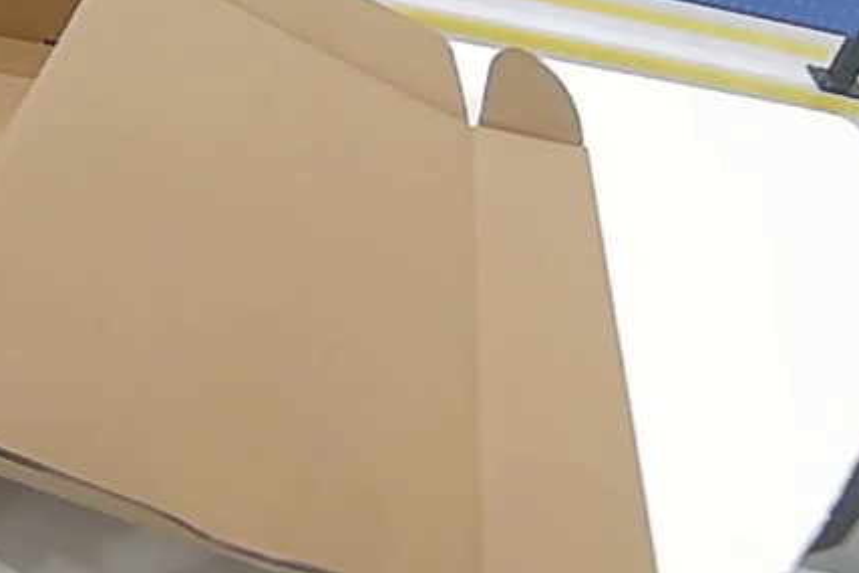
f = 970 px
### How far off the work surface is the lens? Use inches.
11.1 inches

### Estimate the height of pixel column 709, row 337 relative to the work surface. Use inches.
0.0 inches

